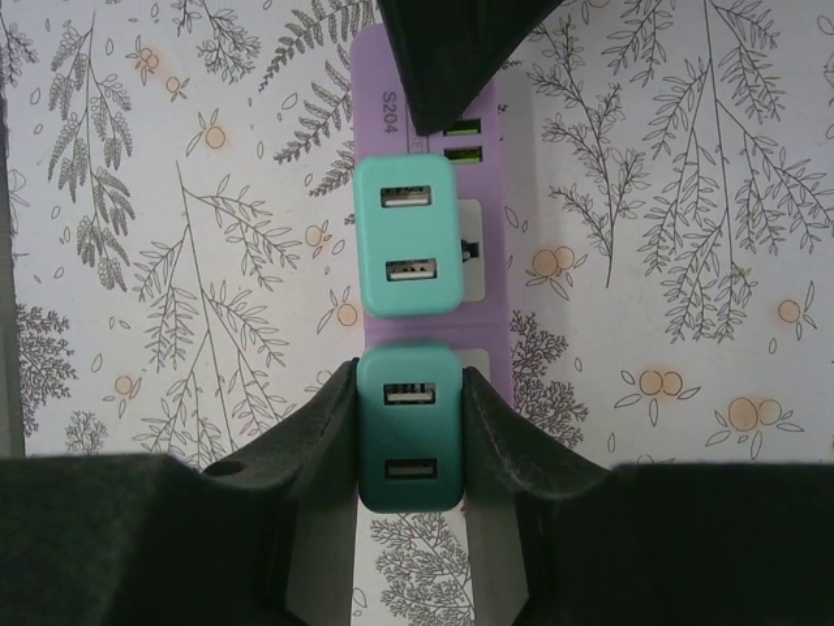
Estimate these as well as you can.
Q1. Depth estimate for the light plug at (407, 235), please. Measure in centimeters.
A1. 13.0 centimeters

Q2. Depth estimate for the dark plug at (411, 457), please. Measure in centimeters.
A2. 12.2 centimeters

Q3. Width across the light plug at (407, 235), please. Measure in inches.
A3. 1.0 inches

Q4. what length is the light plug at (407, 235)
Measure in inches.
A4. 1.6 inches

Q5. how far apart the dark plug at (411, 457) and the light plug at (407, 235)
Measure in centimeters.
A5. 5.5 centimeters

